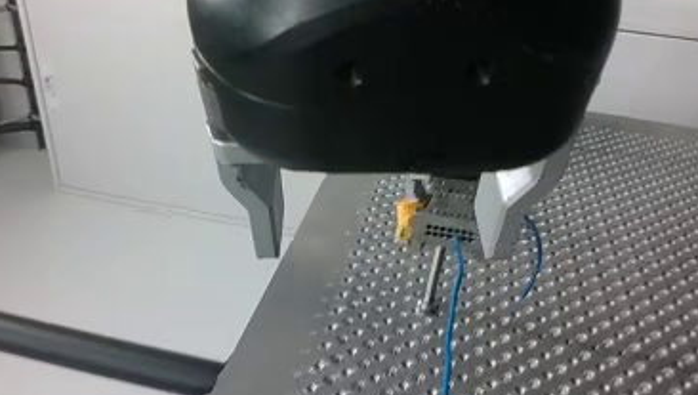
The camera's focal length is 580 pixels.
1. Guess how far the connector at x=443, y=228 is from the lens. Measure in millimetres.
377
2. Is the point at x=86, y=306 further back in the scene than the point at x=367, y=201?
Yes
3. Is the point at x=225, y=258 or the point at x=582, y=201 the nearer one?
point at x=582, y=201
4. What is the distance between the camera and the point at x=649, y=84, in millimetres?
1216
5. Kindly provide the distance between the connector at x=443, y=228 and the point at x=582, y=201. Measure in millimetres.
336
